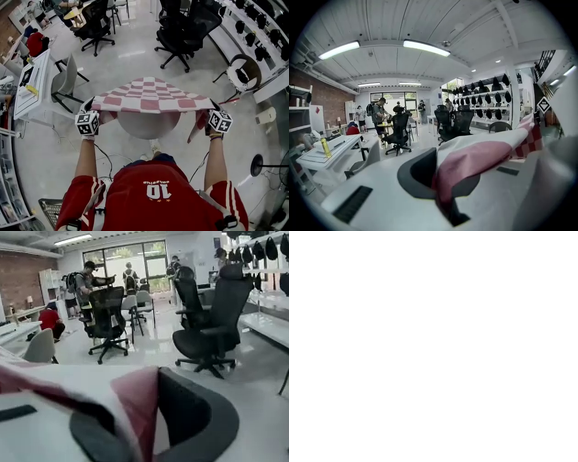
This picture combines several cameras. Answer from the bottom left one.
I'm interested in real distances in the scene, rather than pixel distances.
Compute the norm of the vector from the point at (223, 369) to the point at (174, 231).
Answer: That's roughly 15.2ft.
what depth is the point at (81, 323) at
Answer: Roughly 13.4ft from the viewpoint.
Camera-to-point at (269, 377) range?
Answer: Looks like 3.8ft.
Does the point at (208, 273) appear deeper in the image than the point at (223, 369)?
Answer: yes
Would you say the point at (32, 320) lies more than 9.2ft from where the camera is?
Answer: yes
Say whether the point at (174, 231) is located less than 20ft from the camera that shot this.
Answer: yes
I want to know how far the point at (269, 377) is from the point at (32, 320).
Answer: Around 17.0ft, point to point.
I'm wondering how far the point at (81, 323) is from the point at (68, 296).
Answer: They're about 4.9ft apart.
